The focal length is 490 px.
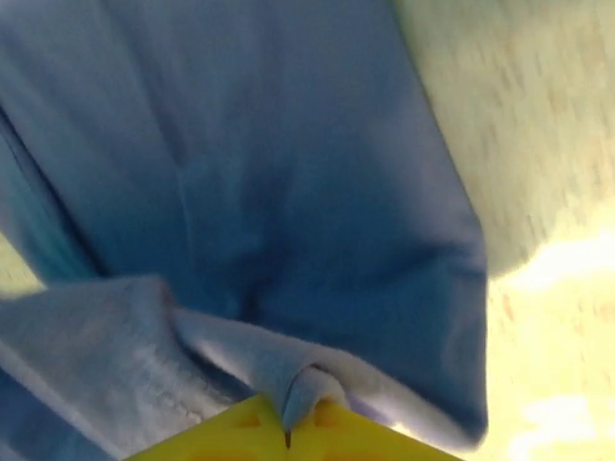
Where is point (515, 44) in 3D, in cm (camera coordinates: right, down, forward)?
(5.1, -4.6, 12.2)

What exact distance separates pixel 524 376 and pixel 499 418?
1.02 inches

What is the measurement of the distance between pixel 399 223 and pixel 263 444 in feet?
0.331

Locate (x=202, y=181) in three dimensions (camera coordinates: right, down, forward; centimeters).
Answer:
(-4.2, -2.0, 19.6)

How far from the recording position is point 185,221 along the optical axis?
216 mm

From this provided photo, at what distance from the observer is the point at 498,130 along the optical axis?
0.442 feet

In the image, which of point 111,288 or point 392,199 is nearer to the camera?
point 111,288

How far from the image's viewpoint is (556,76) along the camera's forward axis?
12.2cm

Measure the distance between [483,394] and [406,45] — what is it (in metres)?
0.112

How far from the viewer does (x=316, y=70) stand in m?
0.148

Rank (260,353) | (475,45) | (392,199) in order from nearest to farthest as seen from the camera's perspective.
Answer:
(260,353), (475,45), (392,199)

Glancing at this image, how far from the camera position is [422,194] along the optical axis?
0.151 meters

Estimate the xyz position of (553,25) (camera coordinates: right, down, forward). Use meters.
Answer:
(0.057, -0.048, 0.117)

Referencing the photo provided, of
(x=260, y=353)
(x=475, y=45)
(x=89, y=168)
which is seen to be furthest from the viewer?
(x=89, y=168)

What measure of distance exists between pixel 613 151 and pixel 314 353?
90mm

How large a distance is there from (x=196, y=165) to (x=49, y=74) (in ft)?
0.290

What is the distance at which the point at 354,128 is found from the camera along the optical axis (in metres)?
0.151

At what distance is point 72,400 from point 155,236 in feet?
0.393

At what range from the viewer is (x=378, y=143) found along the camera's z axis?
149 millimetres

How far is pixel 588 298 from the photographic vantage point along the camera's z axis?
146 millimetres

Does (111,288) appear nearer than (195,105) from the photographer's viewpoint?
Yes

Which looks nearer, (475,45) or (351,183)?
(475,45)

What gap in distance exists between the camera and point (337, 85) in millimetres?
147
